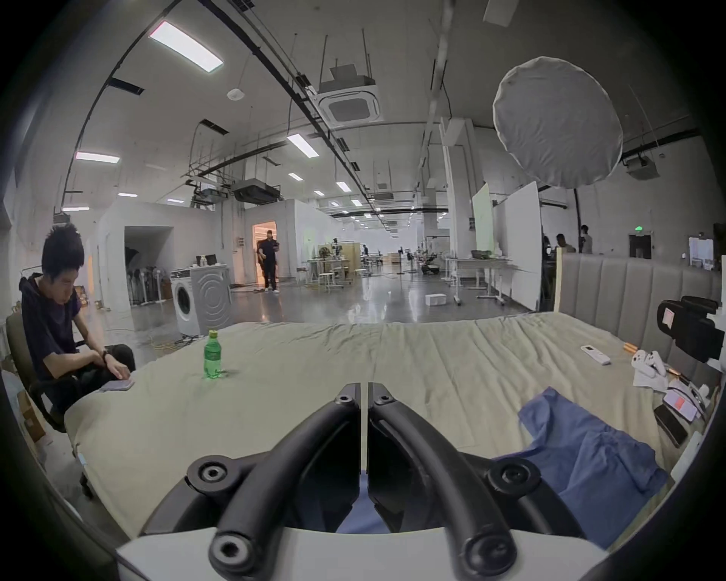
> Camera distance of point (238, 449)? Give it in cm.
29.8 cm
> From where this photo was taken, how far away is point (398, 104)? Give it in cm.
414.6 cm
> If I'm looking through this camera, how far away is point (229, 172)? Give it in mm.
5783 mm
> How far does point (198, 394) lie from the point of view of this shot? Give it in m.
0.450 m
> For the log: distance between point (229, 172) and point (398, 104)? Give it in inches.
229.4 in
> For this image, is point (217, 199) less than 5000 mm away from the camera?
no
